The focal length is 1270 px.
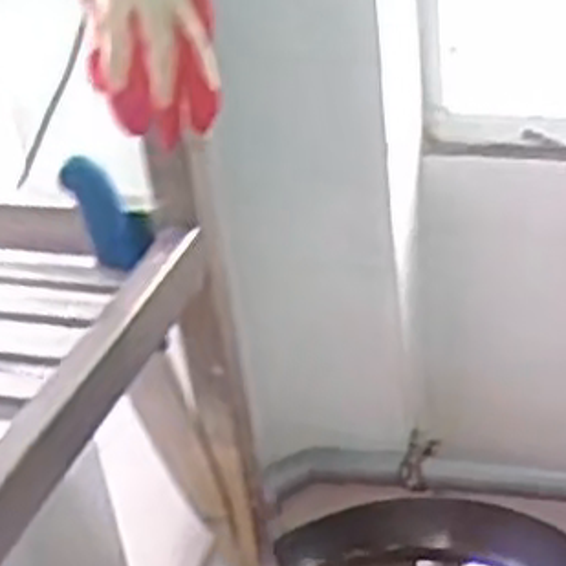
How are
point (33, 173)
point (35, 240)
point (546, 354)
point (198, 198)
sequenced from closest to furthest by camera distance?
point (198, 198) → point (35, 240) → point (33, 173) → point (546, 354)

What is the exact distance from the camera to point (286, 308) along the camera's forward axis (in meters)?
1.71

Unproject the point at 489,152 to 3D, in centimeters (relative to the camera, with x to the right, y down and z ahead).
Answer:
(28.1, -17.5, 177.6)

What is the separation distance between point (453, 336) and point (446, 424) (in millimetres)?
137

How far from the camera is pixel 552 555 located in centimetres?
149.1

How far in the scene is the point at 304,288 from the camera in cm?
168.5

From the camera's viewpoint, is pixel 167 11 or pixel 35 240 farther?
pixel 35 240

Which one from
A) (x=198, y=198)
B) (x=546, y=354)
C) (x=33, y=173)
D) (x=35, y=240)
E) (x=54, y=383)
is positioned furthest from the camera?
(x=546, y=354)

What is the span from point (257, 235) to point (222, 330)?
0.78 metres

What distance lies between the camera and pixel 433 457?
1.84 m

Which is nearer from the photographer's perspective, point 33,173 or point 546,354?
point 33,173

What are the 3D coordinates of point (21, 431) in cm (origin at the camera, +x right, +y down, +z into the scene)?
(-14.3, 8.1, 68.2)

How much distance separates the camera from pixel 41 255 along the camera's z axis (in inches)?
33.75

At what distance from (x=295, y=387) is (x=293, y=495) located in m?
0.20

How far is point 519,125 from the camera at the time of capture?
5.792 feet

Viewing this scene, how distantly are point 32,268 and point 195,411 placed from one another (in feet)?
0.49

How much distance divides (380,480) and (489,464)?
181 mm

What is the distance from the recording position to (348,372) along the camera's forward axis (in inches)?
70.66

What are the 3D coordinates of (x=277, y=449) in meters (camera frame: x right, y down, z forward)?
(-0.008, 0.248, 1.876)

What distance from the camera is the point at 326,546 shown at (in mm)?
1544

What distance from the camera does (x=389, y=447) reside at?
189.0 centimetres

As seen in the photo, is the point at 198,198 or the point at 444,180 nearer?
the point at 198,198

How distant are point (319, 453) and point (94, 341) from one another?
1196 millimetres
